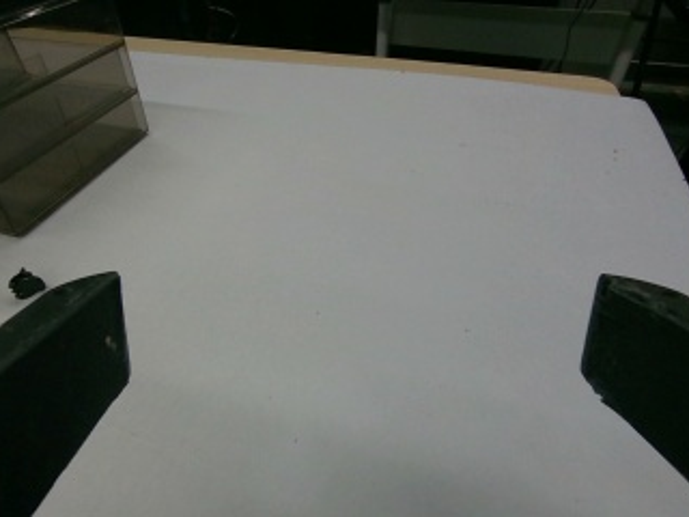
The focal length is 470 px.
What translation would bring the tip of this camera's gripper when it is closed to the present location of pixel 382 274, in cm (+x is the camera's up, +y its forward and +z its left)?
(-0.2, 13.2, -1.8)

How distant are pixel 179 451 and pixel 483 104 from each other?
0.35 m

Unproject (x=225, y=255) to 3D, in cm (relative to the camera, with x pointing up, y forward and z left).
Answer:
(0.2, 25.3, 6.6)

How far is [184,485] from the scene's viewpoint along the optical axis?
0.537 ft

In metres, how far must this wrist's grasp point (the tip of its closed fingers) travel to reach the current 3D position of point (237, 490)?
0.10

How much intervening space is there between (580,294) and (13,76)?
31.0 centimetres

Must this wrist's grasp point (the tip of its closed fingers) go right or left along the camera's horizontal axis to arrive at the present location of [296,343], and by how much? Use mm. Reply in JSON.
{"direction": "left", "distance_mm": 23}

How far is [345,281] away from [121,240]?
132mm

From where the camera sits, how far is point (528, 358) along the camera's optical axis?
0.683 feet

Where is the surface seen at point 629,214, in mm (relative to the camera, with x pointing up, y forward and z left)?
(26, 286, -167)

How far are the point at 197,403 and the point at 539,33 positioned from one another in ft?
3.89

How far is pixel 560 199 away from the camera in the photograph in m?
0.30

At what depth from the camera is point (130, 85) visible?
0.32 metres

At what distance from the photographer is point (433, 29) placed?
1330mm

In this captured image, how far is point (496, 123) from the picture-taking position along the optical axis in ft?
1.22

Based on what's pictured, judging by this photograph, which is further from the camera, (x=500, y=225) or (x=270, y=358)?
(x=500, y=225)

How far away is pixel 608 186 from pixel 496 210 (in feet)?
0.26

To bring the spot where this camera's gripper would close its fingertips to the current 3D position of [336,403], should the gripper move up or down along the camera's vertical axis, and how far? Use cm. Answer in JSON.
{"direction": "down", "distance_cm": 5.2}

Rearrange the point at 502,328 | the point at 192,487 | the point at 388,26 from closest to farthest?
the point at 192,487, the point at 502,328, the point at 388,26

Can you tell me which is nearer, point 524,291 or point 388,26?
point 524,291

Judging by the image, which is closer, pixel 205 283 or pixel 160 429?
pixel 160 429

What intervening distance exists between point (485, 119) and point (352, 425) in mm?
280

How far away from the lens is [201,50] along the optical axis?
51.3cm

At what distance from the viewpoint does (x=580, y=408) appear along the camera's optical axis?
0.19 metres

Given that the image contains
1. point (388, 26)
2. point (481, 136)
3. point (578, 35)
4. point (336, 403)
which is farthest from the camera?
point (388, 26)

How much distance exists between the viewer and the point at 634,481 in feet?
0.56

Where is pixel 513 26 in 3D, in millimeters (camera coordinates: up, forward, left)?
(551, 1137, -400)
